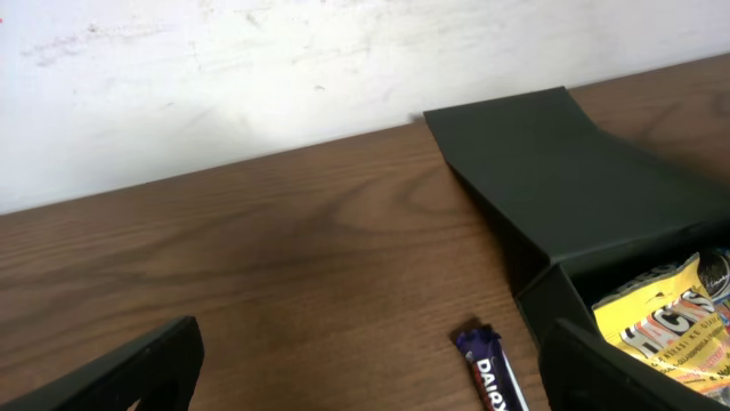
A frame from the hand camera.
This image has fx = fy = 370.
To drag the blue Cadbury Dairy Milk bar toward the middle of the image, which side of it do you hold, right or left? left
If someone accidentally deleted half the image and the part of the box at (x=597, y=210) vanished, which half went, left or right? right
